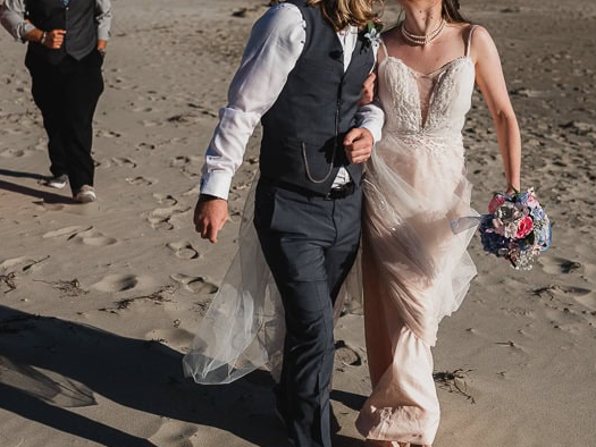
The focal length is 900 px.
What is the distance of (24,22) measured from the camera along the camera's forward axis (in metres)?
6.19

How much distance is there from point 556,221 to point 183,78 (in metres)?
6.42

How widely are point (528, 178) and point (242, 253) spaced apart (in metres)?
5.02

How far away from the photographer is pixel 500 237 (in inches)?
131

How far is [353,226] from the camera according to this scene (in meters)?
3.23

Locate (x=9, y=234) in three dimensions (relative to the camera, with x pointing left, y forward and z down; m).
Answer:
(1.92, 5.91, 0.07)

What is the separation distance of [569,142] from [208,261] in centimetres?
500

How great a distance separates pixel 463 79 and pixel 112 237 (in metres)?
3.26

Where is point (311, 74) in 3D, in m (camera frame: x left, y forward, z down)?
(-0.04, 2.93, -0.49)

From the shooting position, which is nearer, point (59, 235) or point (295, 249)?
point (295, 249)

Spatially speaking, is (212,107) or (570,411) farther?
(212,107)

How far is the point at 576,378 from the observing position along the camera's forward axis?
431cm

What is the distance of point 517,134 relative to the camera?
3469 mm

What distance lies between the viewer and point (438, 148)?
3.35m

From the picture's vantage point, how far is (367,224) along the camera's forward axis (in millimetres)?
3338

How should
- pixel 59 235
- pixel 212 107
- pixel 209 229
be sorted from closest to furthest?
pixel 209 229, pixel 59 235, pixel 212 107

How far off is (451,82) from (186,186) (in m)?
4.14

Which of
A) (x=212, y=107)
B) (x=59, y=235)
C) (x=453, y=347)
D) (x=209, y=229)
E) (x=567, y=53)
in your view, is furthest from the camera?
(x=567, y=53)

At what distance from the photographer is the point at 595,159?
857 cm

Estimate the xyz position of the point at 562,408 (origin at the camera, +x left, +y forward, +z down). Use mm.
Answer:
(-1159, 4018, 813)

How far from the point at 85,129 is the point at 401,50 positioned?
379 centimetres

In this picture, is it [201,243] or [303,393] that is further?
[201,243]

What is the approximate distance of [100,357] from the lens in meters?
4.27
